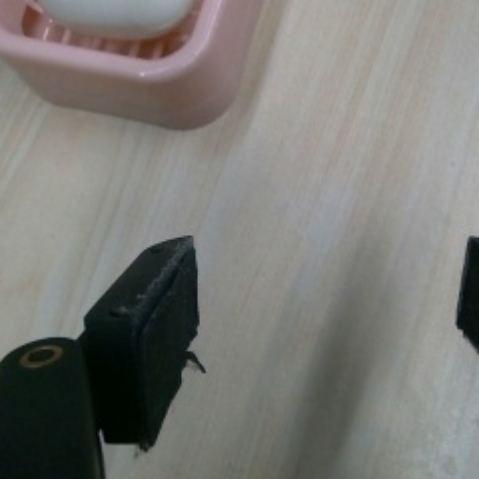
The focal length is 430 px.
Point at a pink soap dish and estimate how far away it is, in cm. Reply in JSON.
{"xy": [160, 82], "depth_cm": 13.5}
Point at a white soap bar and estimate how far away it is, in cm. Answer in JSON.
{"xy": [106, 18], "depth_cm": 13.1}
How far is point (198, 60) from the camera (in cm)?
13.4
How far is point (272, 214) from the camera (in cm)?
15.7
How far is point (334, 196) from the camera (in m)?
0.157
